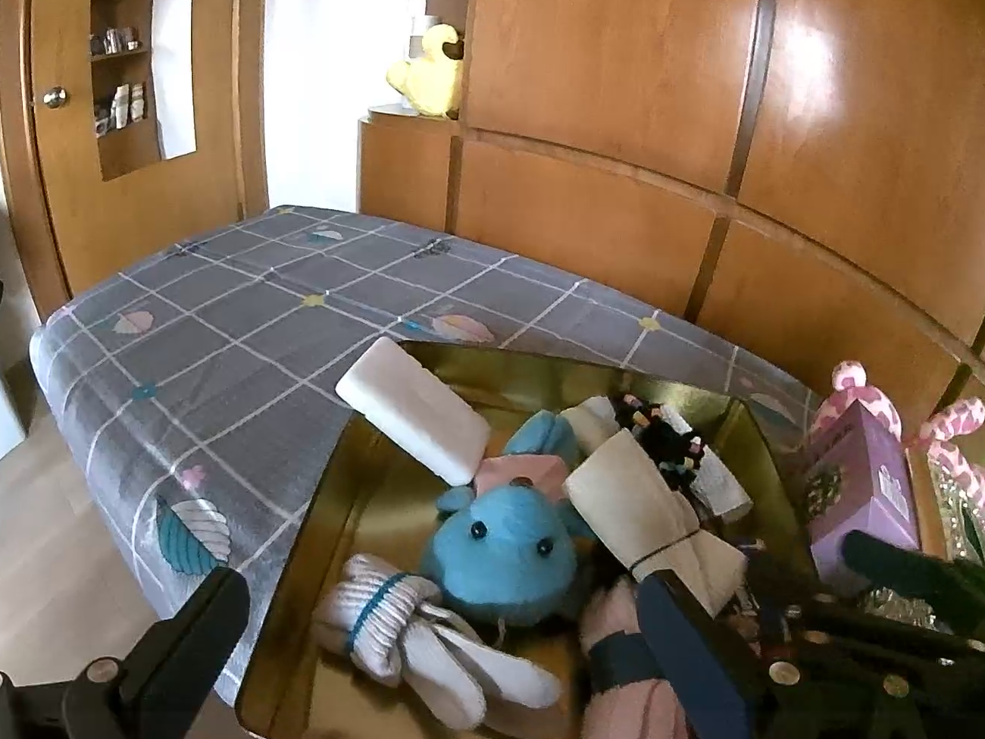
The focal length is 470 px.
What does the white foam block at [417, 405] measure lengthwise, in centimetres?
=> 9.5 cm
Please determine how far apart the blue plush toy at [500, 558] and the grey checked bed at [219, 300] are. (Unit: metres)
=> 0.448 m
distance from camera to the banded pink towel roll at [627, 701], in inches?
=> 6.2 in
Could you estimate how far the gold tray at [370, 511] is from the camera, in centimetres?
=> 28.0 cm
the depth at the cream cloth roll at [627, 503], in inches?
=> 8.4 in
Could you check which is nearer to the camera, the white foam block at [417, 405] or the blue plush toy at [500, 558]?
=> the blue plush toy
